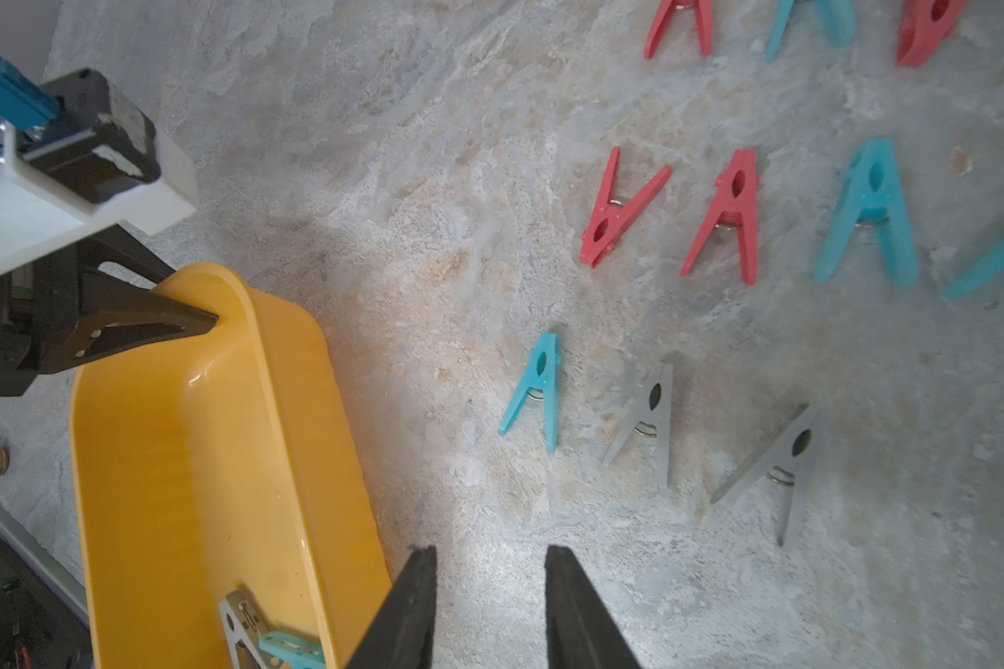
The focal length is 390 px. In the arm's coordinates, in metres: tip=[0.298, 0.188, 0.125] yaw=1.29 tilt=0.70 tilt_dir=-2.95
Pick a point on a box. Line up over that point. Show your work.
Box: at (189, 454)
Where the gripper would land: (572, 480)
Offset right in the image ≈ -0.276 m
Offset up in the image ≈ 0.000 m
Image right, in the arm's axes = (cos(yaw), sin(yaw)) = (cos(1.29), sin(1.29)) = (0.277, 0.961)
Image up, in the arm's axes = (-sin(yaw), cos(yaw)) = (-0.961, 0.277)
Move = offset right × image right + offset up × image up = -0.276 × (0.277, 0.961) + 0.000 × (-0.961, 0.277) = (-0.076, -0.265) m
New position = tip + move = (0.298, 0.188) + (-0.076, -0.265) = (0.222, -0.077) m
Distance to move = √((-0.076)² + (-0.265)²) = 0.276 m
Already lined up (within 0.02 m)? 0.276 ≥ 0.02, so no
